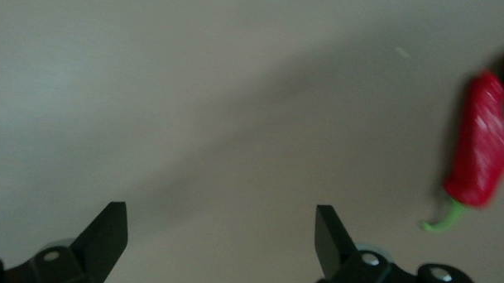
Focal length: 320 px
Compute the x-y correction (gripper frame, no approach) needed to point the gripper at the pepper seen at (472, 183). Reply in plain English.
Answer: The in-plane displacement from the gripper axis to the pepper seen at (472, 183) amounts to 9.3 in right and 1.2 in down.
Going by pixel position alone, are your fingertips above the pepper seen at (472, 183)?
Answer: No.
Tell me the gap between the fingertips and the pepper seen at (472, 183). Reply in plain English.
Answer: Straight-line range from the fingertips to the pepper seen at (472, 183): 10.9 in.
